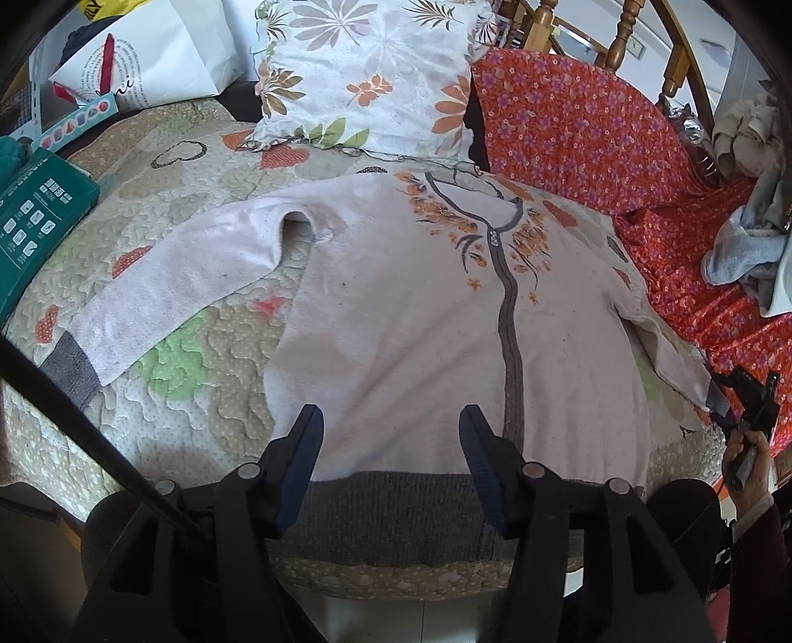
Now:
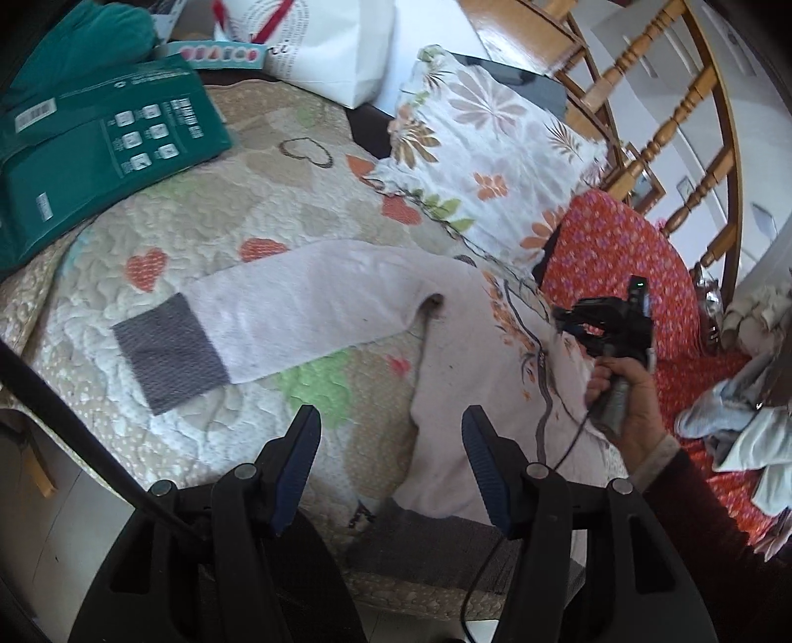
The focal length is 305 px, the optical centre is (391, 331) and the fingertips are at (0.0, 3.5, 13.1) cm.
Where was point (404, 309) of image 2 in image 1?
[272, 245]
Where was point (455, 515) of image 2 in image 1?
[367, 470]
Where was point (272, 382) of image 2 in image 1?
[134, 371]
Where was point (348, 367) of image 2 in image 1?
[200, 330]
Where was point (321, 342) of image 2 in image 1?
[172, 317]
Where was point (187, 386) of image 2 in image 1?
[77, 402]
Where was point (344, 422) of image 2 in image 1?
[201, 387]
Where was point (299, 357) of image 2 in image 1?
[151, 340]
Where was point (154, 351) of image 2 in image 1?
[55, 385]
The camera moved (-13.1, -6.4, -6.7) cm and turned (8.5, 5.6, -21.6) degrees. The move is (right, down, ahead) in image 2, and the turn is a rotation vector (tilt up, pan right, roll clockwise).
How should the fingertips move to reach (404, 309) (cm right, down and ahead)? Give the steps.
Match in image 1: (272, 245)
Lens distortion: small
With the camera's turn undone = (272, 245) rotated by (-8.5, -5.6, 21.6) degrees = (275, 246)
Parallax in x = 275 - 404 = -129 px
Pixels from centre = 275 - 391 = -116 px
Depth = (focal length · move right - pixels from centre · move ahead) / parallax = (305 · (-13.1) - (-116) · (-6.7)) / (-129) = (-3995.5 - 777.2) / (-129) = -4772.7 / (-129) = 37.0 cm
Right of the camera = (x - centre x) · depth / focal length = (404 - 391) · 37.0 / 305 = 1.6 cm
Down from the camera = (y - centre y) · depth / focal length = (309 - 331) · 37.0 / 305 = -2.7 cm
From the fingertips = (right, down, depth) - fingertips = (1.6, -2.7, 37.0) - (0.0, 3.5, 13.1) = (1.6, -6.2, 23.9) cm
Between the fingers? no
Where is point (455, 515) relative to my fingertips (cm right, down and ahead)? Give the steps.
Match in image 1: (367, 470)
Lens distortion: too large to triangulate
Depth ≈ 24.1 cm
Right of the camera ≈ 6.0 cm
Down from the camera ≈ 17.1 cm
From the fingertips = (right, down, depth) - fingertips = (6.0, 17.1, 24.1) - (0.0, 3.5, 13.1) = (6.0, 13.6, 11.0) cm
Between the fingers? no
